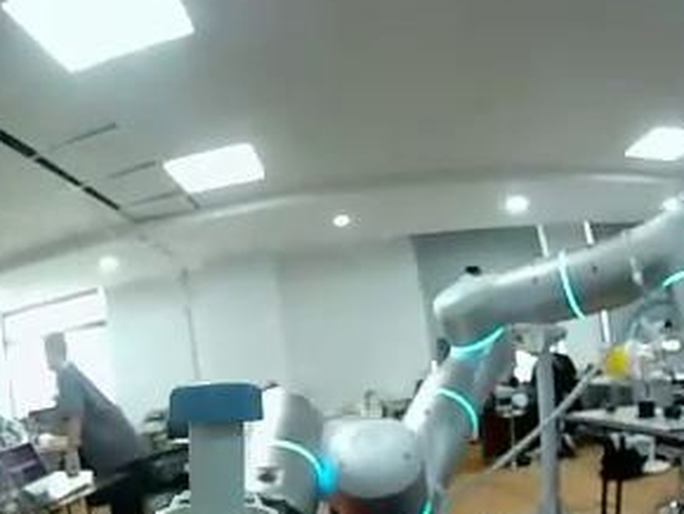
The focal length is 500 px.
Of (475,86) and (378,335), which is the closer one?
(475,86)

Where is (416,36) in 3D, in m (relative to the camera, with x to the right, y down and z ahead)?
(0.427, -1.138, 2.377)

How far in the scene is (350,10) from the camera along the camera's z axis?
2113 mm

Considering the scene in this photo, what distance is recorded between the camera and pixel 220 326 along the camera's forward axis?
5477mm

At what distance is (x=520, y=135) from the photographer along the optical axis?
368.6 centimetres

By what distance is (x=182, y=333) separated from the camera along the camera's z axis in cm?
541.5

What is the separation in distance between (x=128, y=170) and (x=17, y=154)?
2.680 feet

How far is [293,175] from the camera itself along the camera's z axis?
3.938 meters

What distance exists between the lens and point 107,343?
5.292 m

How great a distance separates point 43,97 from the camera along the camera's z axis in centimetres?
205.9

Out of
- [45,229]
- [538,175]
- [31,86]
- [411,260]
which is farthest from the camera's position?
[411,260]

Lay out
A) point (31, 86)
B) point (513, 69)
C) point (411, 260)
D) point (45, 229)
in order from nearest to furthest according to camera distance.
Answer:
point (31, 86) < point (513, 69) < point (45, 229) < point (411, 260)

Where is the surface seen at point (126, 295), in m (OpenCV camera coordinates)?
(-2.491, 0.391, 5.461)

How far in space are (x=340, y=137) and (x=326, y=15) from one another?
1336 millimetres

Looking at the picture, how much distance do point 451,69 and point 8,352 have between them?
18.880 ft

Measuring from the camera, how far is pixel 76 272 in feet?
15.198

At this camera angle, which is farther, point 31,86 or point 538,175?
point 538,175

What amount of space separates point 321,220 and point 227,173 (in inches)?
59.67

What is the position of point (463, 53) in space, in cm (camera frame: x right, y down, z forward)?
(70.7, -114.6, 256.0)

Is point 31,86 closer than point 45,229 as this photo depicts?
Yes

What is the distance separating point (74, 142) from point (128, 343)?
3400 millimetres

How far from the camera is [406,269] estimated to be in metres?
5.850

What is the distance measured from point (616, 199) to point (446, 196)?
2.223 meters
